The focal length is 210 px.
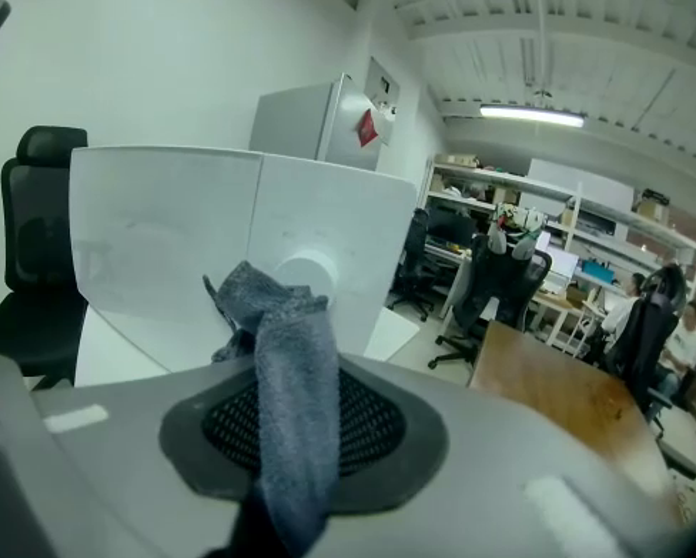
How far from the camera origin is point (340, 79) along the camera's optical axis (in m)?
0.636

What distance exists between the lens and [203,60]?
0.590 m

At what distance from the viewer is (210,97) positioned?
2.390 feet

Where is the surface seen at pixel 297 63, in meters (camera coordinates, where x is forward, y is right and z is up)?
(0.957, -0.281, 1.401)

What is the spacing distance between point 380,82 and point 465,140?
91.55 inches

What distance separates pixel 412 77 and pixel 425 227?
1513mm

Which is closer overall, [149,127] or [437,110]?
[149,127]

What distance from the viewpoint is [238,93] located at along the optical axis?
82.2 centimetres

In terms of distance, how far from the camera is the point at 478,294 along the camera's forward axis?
1411 millimetres

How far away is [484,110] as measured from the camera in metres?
1.849

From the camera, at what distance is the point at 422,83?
6.778 feet

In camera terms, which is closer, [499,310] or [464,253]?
[499,310]

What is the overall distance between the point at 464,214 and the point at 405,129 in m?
2.055

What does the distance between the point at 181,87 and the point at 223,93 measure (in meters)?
0.230

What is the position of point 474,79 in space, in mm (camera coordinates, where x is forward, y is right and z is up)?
(1823, 1689, 2339)

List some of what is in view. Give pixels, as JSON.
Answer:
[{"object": "cloth", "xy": [285, 368]}]

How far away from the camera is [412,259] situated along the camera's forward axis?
2244 millimetres

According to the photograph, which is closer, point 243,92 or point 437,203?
point 243,92
